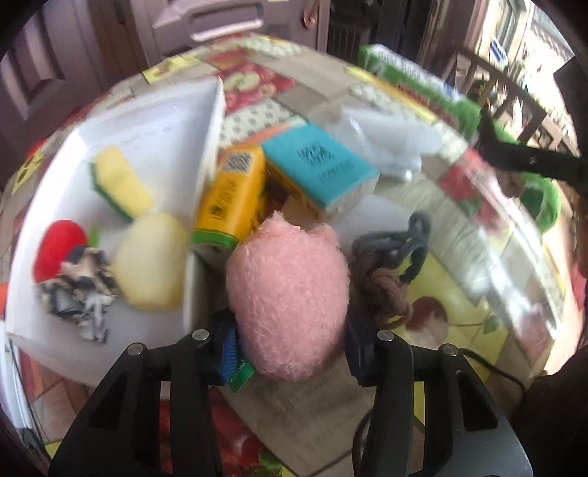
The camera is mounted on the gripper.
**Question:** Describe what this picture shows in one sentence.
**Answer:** A gripper with black fingers holds a rounded pinkish object over a cluttered table beside a white bin of assorted items.

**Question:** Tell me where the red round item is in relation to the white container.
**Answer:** The red round item is inside the white container.

**Question:** quick q: the yellow-green sponge at (120,181) under 0.06 m from the cam?
**Answer:** no

**Question:** Which is at less depth: the spot at pixel (333,301) or the white box at (154,121)?
**Answer:** The spot at pixel (333,301) is nearer the lens.

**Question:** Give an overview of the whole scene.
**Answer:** A black gripper holds a pinkish, rounded object above a table with a colourful patterned covering. To the left is a white bin with several items in it, and near the middle are a yellow-orange carton, a teal-topped box and a dark knotted-looking item. Chairs and part of another dark device can be seen around the edges.

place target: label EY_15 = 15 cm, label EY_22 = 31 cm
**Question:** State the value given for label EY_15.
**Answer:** 15 cm

